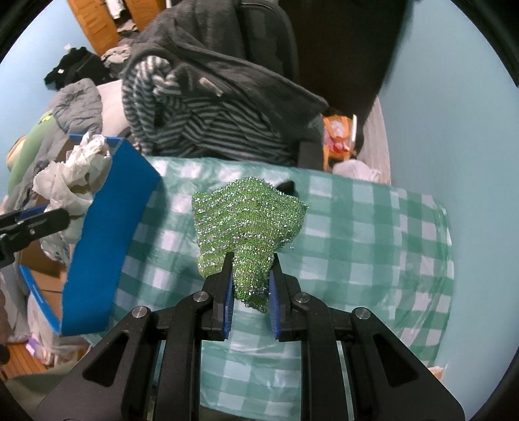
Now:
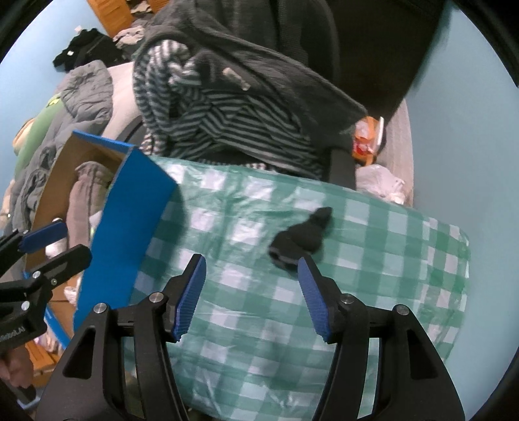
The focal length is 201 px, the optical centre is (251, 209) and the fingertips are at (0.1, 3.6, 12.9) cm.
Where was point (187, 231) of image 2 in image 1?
[168, 214]
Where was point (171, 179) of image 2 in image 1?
[155, 172]
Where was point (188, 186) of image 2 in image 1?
[170, 177]
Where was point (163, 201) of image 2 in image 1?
[148, 191]
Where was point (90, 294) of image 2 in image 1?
[82, 278]
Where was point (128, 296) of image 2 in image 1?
[117, 280]
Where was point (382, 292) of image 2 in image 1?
[356, 259]
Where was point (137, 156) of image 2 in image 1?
[126, 147]
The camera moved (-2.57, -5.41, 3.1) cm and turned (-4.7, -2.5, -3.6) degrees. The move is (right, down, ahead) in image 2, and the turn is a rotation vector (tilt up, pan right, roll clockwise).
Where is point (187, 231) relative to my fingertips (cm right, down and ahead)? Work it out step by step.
Match in image 1: (168, 214)
Lens distortion: small
Corrected for the turn = (168, 214) rotated by (4.7, 2.5, 3.6) degrees = (178, 193)
Parallax in y = 193 - 231 = -38 px
Pixels from centre = 193 - 209 = -16 px
Depth = (focal length * move down - pixels from centre * move ahead) / parallax = (201 * (-5.41) - (-16) * 3.1) / (-38) = (-1087.41 - (-49.6)) / (-38) = -1037.81 / (-38) = 27.3 cm
Right of the camera: about -9.1 cm
Down from the camera: about 3.0 cm
From the fingertips = (right, down, depth) - fingertips = (-9.1, 3.0, 27.3) - (0.1, 3.6, 12.9) = (-9.2, -0.6, 14.4) cm
Would closing now pinch that exact spot? no
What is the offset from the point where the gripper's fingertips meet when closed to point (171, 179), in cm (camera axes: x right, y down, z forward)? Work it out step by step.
Match in image 1: (155, 172)
Lens distortion: too large to triangulate
Depth: about 27.5 cm
Right of the camera: about -11.6 cm
Down from the camera: about -4.4 cm
From the fingertips = (right, down, depth) - fingertips = (-11.6, -4.4, 27.5) - (0.1, 3.6, 12.9) = (-11.7, -8.0, 14.6) cm
Would closing now pinch that exact spot? no
